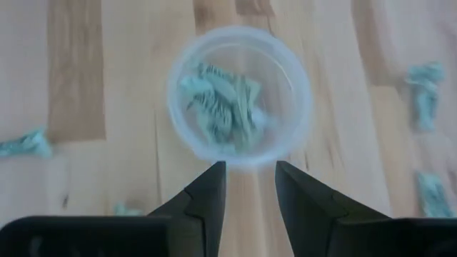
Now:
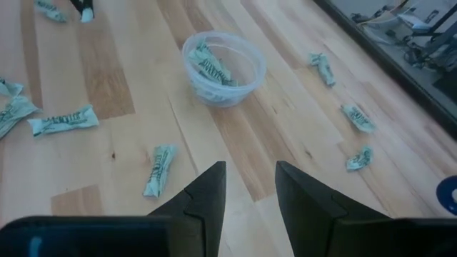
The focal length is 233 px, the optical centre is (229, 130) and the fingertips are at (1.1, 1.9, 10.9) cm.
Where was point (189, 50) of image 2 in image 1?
[183, 74]
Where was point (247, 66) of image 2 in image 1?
[285, 87]
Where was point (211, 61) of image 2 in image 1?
[217, 90]
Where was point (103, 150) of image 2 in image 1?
[55, 192]
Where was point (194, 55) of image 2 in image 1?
[189, 84]
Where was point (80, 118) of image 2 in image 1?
[25, 146]
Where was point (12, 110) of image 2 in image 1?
out of view
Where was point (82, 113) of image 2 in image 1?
[29, 139]
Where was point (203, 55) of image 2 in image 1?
[204, 84]
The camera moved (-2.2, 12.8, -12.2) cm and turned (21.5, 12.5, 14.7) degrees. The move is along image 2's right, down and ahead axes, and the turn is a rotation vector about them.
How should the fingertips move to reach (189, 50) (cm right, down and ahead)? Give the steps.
In image 1: (183, 74)
Lens distortion: small
With the camera's turn undone = (183, 74) rotated by (-21.5, -12.5, -14.7) degrees = (125, 183)
Disparity in y = 183 − 50 = 133 px
Pixels from centre = 183 − 130 = 53 px
Depth = (focal length × move down − pixels from centre × move ahead) ÷ disparity = (233 × 12.8 − 53 × (-12.2)) ÷ 133 = (2982.4 − (-646.6)) ÷ 133 = 3629 ÷ 133 = 27.3 cm
Right of the camera = (x − centre x) × depth ÷ focal length = (189 − 229) × 27.3 ÷ 233 = -4.7 cm
Down from the camera = (y − centre y) × depth ÷ focal length = (50 − 130) × 27.3 ÷ 233 = -9.4 cm
From the fingertips = (right, down, depth) − fingertips = (-4.7, -9.4, 27.3) − (1.1, 1.9, 10.9) = (-5.8, -11.3, 16.4) cm
Would the fingertips close on that exact spot? no
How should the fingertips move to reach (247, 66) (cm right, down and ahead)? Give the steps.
In image 1: (285, 87)
Lens distortion: small
With the camera's turn undone = (285, 87) rotated by (-21.5, -12.5, -14.7) degrees = (232, 169)
Disparity in y = 169 − 66 = 103 px
Pixels from centre = 169 − 130 = 39 px
Depth = (focal length × move down − pixels from centre × move ahead) ÷ disparity = (233 × 12.8 − 39 × (-12.2)) ÷ 103 = (2982.4 − (-475.8)) ÷ 103 = 3458.2 ÷ 103 = 33.6 cm
Right of the camera = (x − centre x) × depth ÷ focal length = (247 − 229) × 33.6 ÷ 233 = 2.6 cm
Down from the camera = (y − centre y) × depth ÷ focal length = (66 − 130) × 33.6 ÷ 233 = -9.2 cm
From the fingertips = (right, down, depth) − fingertips = (2.6, -9.2, 33.6) − (1.1, 1.9, 10.9) = (1.5, -11.1, 22.7) cm
Would the fingertips close on that exact spot? no
